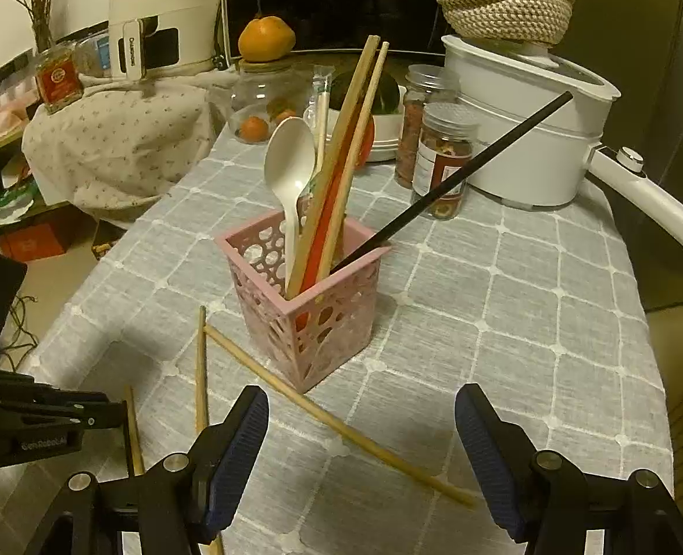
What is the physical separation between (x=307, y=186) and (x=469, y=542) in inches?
9.71

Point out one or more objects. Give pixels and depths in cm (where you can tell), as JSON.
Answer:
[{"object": "white spoon", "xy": [292, 164], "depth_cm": 21.7}, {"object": "pink cut-out holder", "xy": [303, 310], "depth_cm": 17.6}, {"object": "long handle", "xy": [503, 143]}]

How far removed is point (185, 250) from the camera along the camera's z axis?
341 millimetres

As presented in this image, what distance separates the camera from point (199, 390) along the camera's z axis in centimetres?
23.5

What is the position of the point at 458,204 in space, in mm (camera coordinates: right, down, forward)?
(126, -80, 370)

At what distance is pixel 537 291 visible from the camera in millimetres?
302

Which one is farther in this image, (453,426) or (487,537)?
(453,426)

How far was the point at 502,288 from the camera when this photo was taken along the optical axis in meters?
0.306

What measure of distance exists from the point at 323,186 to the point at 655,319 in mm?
942

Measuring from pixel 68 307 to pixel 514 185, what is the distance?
505mm

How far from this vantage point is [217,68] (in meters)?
0.577

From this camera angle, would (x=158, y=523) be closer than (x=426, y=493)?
Yes

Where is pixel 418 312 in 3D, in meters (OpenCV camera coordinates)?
(0.063, 0.029, 0.289)

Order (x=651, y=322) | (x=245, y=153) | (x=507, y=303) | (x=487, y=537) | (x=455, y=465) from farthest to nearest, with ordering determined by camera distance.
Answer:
(x=651, y=322), (x=245, y=153), (x=507, y=303), (x=455, y=465), (x=487, y=537)

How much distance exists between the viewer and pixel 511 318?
28.2 cm

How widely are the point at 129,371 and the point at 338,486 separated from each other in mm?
186

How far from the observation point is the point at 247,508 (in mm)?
180

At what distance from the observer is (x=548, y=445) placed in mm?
201
